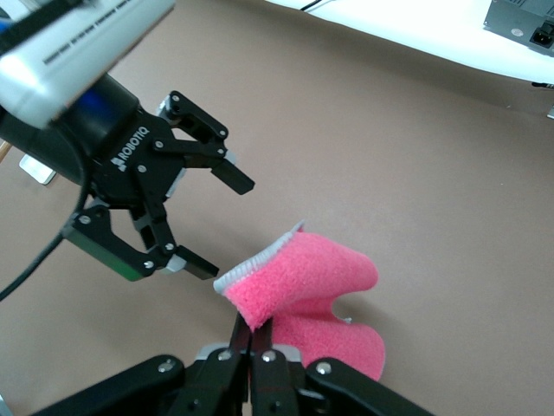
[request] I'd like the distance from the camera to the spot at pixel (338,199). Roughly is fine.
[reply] Estimated at 21 inches.
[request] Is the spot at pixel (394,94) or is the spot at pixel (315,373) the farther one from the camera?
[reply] The farther one is the spot at pixel (394,94).
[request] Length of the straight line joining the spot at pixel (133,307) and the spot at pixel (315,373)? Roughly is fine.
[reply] About 22 inches.
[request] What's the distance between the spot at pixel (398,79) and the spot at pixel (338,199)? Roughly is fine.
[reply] Just about 9 inches.
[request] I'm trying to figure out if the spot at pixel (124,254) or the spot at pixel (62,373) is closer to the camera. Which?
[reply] The spot at pixel (124,254) is nearer.
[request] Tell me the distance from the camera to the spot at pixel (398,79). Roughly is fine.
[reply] I'd estimate 22 inches.
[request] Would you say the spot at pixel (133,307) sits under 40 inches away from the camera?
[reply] Yes.
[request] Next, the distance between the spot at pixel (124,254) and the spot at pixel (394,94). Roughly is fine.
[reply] 20 inches
